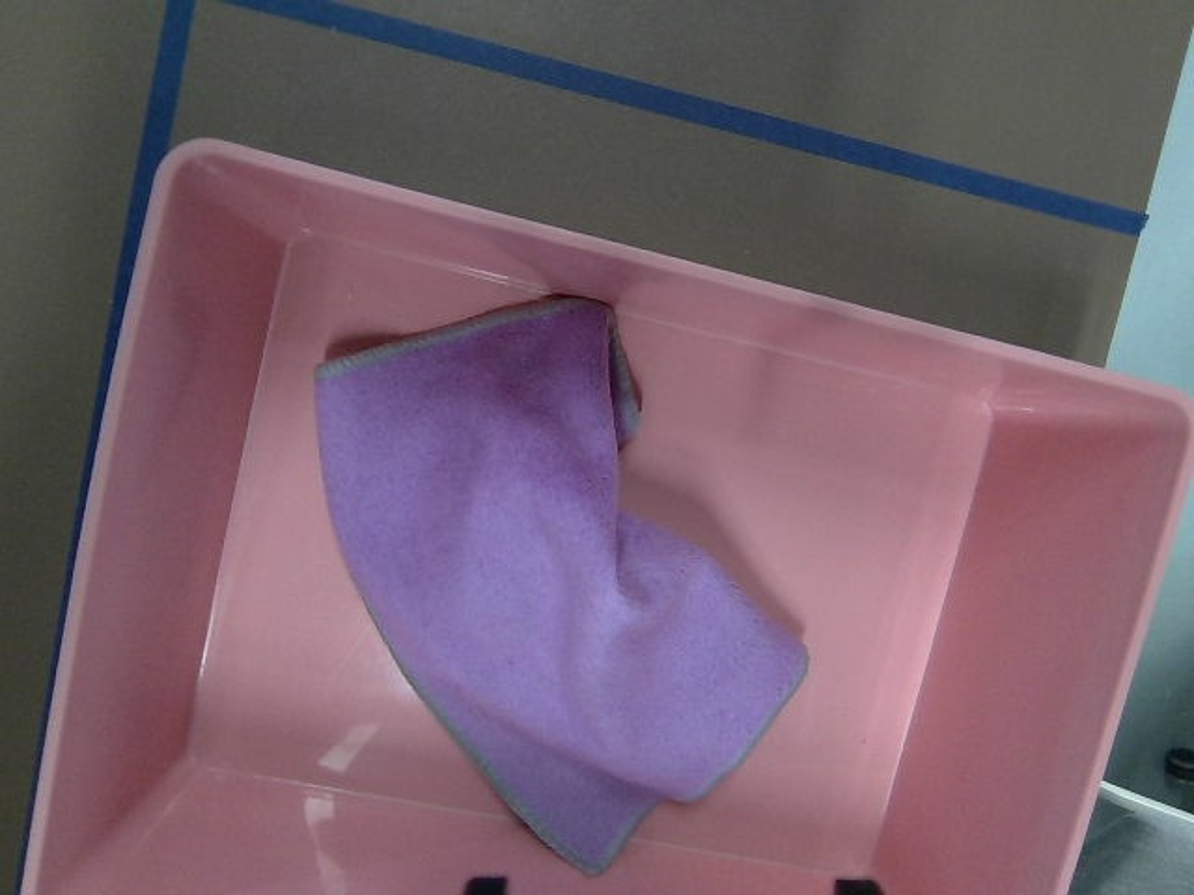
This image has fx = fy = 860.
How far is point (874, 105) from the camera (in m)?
0.355
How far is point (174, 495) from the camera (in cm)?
28.8
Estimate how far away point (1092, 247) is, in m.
0.371
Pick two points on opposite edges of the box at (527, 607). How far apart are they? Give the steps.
Physical span ≈ 32.4 cm
Edges: (86, 510), (1110, 737)
Span in pixels = √((1110 − 86)² + (737 − 510)²) = 1049 px
